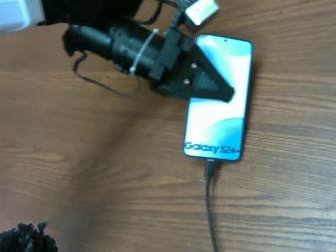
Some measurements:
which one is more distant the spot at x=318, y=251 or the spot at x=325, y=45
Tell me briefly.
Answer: The more distant is the spot at x=325, y=45.
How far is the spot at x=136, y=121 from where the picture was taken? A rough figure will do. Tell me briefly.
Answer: 0.53 m, roughly.
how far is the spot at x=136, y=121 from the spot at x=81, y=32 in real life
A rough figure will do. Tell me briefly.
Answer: It comes to 0.18 m.
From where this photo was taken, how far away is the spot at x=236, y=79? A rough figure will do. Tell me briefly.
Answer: Approximately 0.40 m.
